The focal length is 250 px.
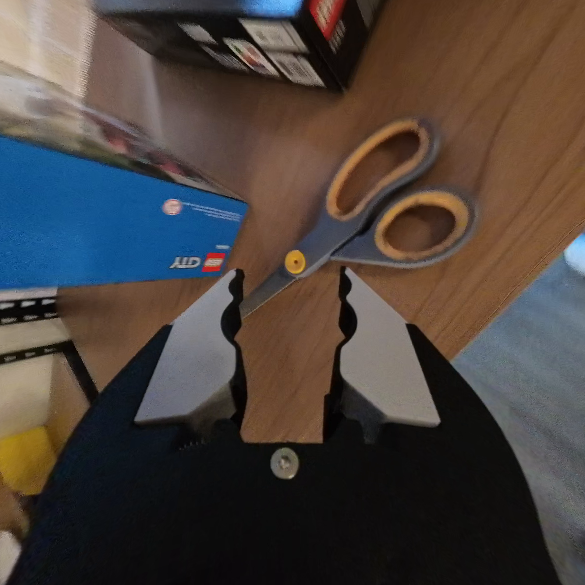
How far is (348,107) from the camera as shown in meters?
0.162

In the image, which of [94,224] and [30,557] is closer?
[30,557]

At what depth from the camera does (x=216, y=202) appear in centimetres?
18.6

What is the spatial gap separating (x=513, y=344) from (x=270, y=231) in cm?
128.2

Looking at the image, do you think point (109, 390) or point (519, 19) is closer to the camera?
point (109, 390)

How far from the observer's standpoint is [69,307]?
49.3cm

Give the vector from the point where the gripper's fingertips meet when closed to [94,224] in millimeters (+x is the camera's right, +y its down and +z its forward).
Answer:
(-110, -24, -16)

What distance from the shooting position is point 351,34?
140 mm

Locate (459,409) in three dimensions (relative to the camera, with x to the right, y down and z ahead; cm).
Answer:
(4.3, 3.0, 6.3)

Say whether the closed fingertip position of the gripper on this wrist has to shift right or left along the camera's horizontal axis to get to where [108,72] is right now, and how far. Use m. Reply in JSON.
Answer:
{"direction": "left", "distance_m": 0.252}

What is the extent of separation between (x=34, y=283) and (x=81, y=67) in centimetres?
45.1

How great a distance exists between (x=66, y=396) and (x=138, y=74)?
669 millimetres

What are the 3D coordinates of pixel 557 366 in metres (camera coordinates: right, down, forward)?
(1.037, 0.292, 0.960)

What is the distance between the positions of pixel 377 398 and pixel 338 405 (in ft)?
0.046

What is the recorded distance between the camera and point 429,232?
0.141 meters

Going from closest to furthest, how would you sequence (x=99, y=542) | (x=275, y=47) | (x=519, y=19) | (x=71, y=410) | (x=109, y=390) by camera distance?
(x=99, y=542) → (x=109, y=390) → (x=519, y=19) → (x=275, y=47) → (x=71, y=410)

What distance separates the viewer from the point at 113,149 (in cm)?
15.0

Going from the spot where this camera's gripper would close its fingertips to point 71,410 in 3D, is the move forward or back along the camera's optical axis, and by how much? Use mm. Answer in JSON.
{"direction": "forward", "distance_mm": 410}

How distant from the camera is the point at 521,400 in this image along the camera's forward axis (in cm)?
102.9

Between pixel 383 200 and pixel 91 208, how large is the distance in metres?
0.164

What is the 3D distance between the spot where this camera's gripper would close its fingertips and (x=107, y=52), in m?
0.438

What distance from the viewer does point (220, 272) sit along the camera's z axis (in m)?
0.236

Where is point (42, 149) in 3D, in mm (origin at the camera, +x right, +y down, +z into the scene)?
(-109, -62, 107)

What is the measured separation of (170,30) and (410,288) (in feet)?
0.847

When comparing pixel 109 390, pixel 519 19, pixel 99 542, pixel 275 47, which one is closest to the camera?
pixel 99 542

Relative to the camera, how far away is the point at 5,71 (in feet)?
0.655

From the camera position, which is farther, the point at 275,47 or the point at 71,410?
the point at 71,410
